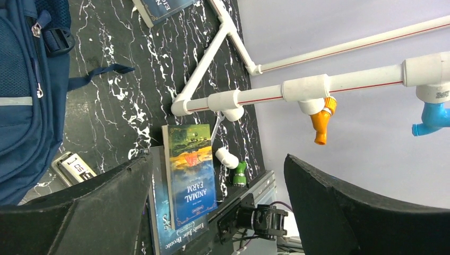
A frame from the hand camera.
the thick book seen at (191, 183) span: 205 mm
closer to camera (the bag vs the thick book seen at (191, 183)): the bag
